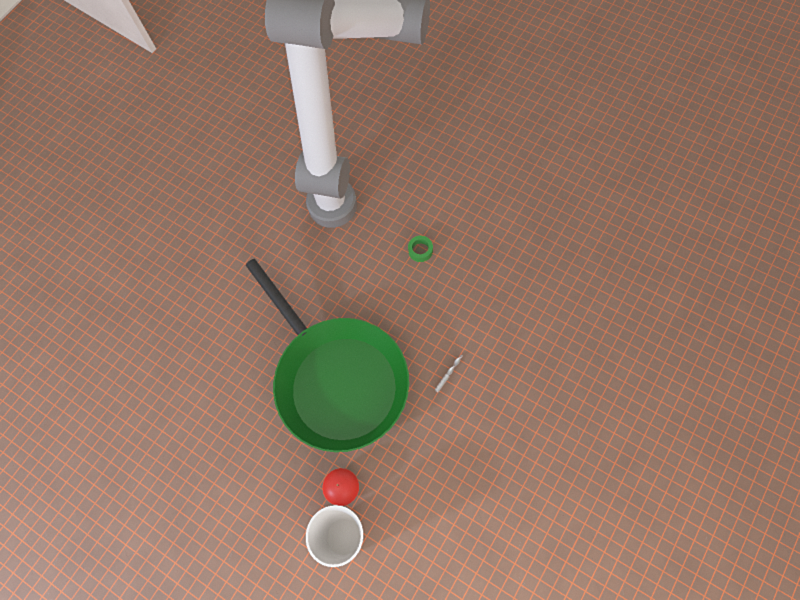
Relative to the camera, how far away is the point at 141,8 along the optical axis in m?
1.537

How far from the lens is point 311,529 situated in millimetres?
1006

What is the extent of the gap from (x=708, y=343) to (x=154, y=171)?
114.5 centimetres

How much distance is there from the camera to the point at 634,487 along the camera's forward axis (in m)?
1.086

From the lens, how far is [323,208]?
126.8cm

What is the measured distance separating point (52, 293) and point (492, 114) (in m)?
0.962

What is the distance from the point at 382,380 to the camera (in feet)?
3.852

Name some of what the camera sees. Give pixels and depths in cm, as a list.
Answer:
- cup (334,536): 108.3 cm

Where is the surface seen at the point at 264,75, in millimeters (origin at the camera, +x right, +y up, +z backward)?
(-301, 499, -1444)

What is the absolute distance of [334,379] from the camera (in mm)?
1180

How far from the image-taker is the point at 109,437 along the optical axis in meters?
1.171

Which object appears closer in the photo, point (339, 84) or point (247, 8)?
point (339, 84)

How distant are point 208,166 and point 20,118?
1.517ft

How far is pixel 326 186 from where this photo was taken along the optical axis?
1171 mm

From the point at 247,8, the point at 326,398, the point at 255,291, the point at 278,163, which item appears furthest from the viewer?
the point at 247,8

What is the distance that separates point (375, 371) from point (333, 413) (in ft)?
0.348

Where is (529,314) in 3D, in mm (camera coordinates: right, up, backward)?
(240, -27, -1206)

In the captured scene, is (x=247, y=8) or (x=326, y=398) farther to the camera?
(x=247, y=8)
